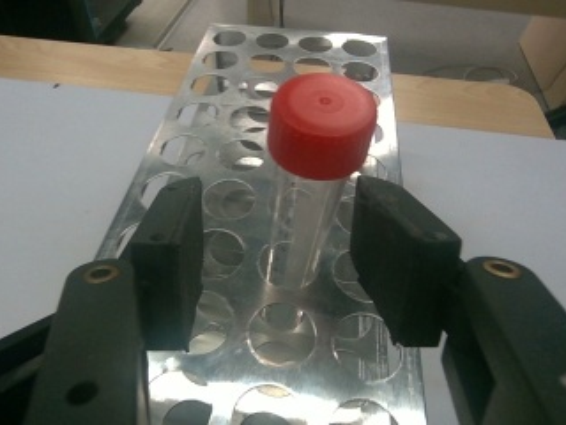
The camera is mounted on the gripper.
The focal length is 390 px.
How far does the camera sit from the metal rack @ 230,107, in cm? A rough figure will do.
17

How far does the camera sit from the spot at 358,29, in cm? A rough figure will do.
185

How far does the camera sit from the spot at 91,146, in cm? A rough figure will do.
25

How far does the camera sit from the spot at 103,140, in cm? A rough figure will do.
26

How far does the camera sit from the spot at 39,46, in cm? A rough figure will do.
37

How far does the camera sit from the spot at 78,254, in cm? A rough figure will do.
20

